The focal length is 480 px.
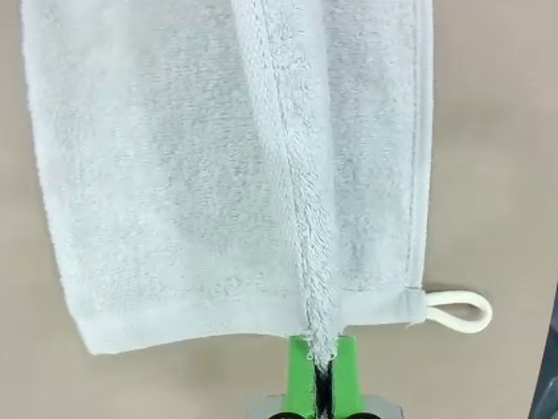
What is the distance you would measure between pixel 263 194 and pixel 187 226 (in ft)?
0.12

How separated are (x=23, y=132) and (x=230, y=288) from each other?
11.7 cm

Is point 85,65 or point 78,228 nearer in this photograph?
point 85,65

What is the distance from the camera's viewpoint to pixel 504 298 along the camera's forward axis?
0.712 ft

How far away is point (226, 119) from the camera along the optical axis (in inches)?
7.44

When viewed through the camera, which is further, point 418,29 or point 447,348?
point 447,348

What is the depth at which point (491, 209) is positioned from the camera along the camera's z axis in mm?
203

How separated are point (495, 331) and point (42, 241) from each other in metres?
0.23

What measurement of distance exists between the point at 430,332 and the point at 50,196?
7.47 inches

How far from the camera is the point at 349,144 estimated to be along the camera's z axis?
193 millimetres

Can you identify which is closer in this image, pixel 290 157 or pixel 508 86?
pixel 290 157

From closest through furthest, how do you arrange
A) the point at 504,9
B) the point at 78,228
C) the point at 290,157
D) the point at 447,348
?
the point at 290,157
the point at 504,9
the point at 78,228
the point at 447,348

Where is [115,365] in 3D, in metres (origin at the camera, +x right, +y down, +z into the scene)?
(-0.084, 0.077, 0.224)

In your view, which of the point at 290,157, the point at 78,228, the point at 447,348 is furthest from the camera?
the point at 447,348

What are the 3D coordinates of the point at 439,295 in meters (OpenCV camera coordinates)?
(0.075, 0.040, 0.213)

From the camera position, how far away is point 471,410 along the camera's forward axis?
238 millimetres

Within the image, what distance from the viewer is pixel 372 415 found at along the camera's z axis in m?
0.11

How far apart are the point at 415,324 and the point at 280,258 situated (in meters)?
0.07

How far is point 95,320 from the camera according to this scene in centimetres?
21.6

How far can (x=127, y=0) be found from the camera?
175 mm

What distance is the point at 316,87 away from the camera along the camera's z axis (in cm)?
14.5

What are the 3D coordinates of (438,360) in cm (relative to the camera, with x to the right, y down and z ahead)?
(8.1, 7.6, 22.7)
